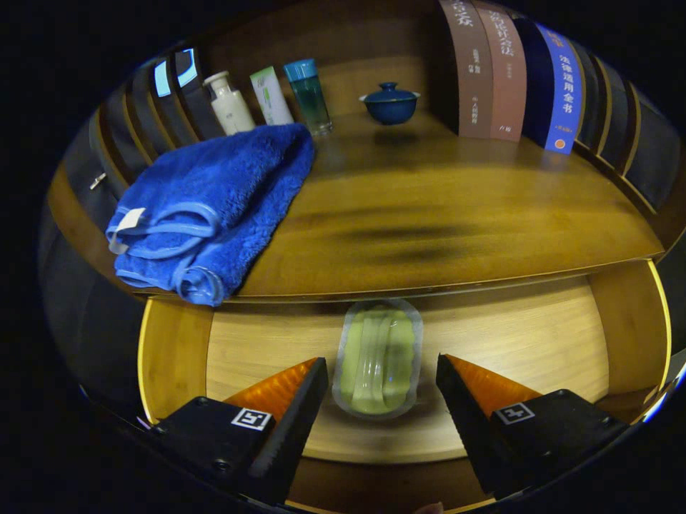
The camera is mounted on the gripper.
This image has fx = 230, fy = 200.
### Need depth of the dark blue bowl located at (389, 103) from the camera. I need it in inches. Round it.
8 in.

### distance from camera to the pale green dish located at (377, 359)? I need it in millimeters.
191 mm.

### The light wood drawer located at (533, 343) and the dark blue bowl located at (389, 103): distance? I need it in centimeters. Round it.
34 cm.

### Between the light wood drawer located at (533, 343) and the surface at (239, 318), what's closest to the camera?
The light wood drawer located at (533, 343).

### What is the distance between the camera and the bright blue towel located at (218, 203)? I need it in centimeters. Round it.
12 cm.

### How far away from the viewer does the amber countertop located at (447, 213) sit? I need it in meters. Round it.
0.14 m.

